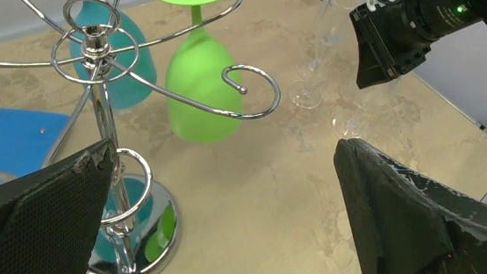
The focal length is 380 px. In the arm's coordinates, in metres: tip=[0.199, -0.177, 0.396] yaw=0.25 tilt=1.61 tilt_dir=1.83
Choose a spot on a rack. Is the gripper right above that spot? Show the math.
Rack: pixel (138, 241)
Spot straight below the gripper: below the picture
Gap right in the picture ≈ -0.067 m
Gap up in the picture ≈ 0.099 m
Picture right, in the arm's axes = (cos(yaw), sin(yaw)) = (cos(0.25), sin(0.25)) = (0.969, 0.247)
Picture up, in the arm's axes = (-sin(yaw), cos(yaw)) = (-0.247, 0.969)
Move = gap right × picture right + gap up × picture up = -0.067 × (0.969, 0.247) + 0.099 × (-0.247, 0.969) = (-0.089, 0.079) m
New position = tip + move = (0.199, -0.177) + (-0.089, 0.079) = (0.110, -0.098) m
Length of the move = √((-0.089)² + 0.079²) = 0.119 m
Lined up (within 0.02 m)? 0.119 ≥ 0.02, so no
